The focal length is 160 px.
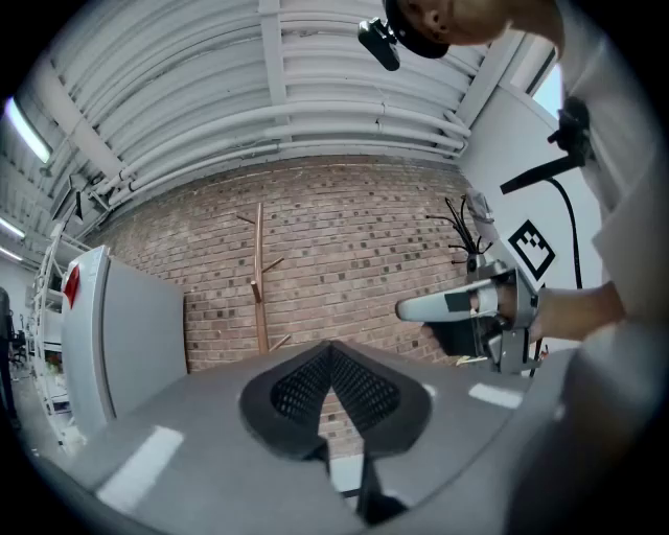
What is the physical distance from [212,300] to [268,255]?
43.0cm

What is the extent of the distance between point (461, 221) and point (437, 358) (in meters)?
0.83

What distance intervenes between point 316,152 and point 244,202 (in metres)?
0.78

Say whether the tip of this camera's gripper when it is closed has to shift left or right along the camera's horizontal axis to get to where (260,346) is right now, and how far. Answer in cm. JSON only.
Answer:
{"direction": "left", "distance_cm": 23.9}

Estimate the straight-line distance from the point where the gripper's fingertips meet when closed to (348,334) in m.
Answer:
0.75

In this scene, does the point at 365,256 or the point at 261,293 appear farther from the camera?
the point at 365,256

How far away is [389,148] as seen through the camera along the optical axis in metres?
1.34

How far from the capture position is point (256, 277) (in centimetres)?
51.1

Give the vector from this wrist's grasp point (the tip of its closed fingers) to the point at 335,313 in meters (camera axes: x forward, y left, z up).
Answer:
(0.706, 0.002, -0.197)

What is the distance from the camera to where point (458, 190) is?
4.135ft

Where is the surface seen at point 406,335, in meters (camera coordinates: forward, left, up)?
(0.803, -0.409, -0.391)

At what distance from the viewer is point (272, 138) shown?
0.96m

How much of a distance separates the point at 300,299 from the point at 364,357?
30.88 inches

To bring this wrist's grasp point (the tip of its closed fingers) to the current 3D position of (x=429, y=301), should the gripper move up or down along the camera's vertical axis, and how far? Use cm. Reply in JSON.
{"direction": "up", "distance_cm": 2.1}

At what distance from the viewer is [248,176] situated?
108.9 centimetres

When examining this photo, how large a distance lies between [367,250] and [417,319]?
83.1cm

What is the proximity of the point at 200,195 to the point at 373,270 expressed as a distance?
1.48 m

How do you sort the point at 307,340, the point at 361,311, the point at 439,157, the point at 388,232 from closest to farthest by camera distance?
the point at 307,340 < the point at 361,311 < the point at 388,232 < the point at 439,157

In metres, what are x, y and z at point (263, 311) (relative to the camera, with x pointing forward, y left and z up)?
(0.482, 0.230, -0.148)

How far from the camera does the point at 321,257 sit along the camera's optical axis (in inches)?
35.79

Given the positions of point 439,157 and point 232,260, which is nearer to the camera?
point 232,260

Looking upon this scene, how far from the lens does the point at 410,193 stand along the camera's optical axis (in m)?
1.15

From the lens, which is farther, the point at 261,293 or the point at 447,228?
the point at 447,228

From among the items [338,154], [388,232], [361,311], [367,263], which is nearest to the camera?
[361,311]

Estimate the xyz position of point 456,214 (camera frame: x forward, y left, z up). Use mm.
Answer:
(764, -721, 309)

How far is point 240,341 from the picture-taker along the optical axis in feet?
2.40

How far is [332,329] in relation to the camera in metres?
0.79
